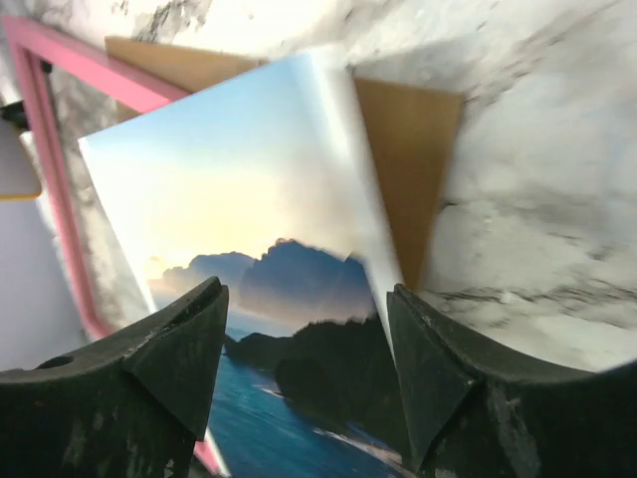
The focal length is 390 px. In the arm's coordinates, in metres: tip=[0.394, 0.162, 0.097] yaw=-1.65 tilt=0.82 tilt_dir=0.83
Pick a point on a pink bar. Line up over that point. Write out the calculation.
Pink bar: pixel (34, 42)
Where the gripper would land: (407, 232)
Offset right in the picture: about -0.370 m
Offset up in the picture: about 0.110 m
Picture right, in the arm's axes = (cos(yaw), sin(yaw)) = (cos(-1.65), sin(-1.65)) = (-0.079, -0.997)
Picture up, in the arm's axes = (-sin(yaw), cos(yaw)) = (0.997, -0.079)
Move = offset right * picture right + offset up * picture up = -0.370 * (-0.079, -0.997) + 0.110 * (0.997, -0.079) = (0.139, 0.360) m
Goal = tip + move = (0.394, 0.162) + (0.139, 0.360) = (0.533, 0.522) m
Length of the move = sqrt(0.139^2 + 0.360^2) = 0.386 m
Lined up before moving (within 0.02 m)? 0.386 >= 0.02, so no
